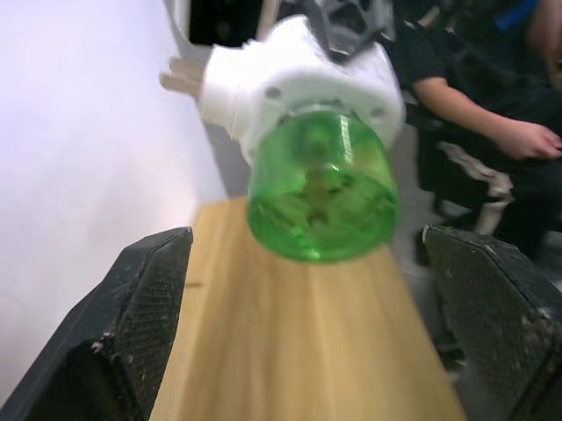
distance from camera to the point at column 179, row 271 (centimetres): 9.0
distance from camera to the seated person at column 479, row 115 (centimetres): 86.9
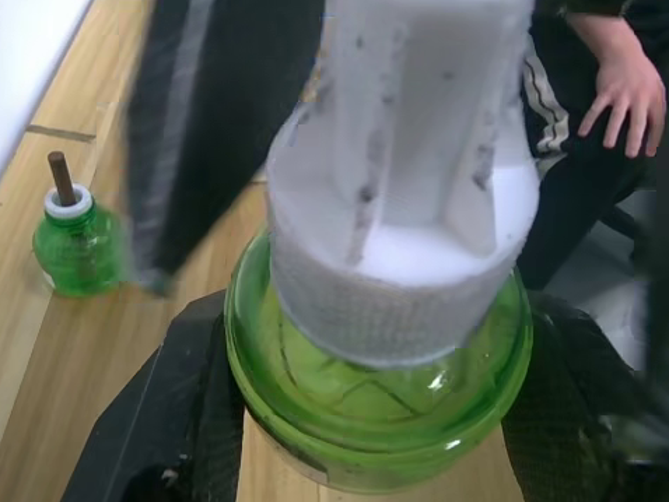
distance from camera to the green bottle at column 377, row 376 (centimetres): 6.4
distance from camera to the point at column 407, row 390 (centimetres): 6.6
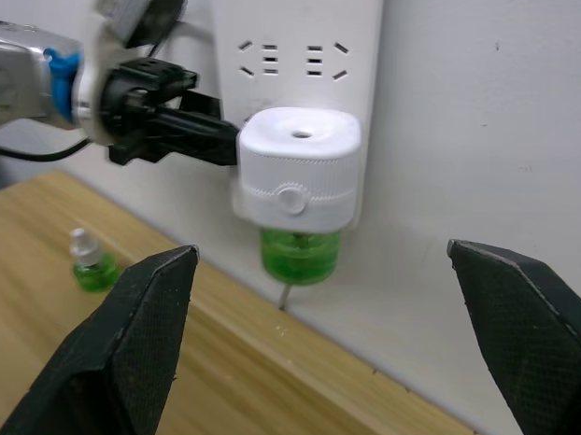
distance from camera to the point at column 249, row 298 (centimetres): 44.1
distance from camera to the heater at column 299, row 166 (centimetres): 16.0
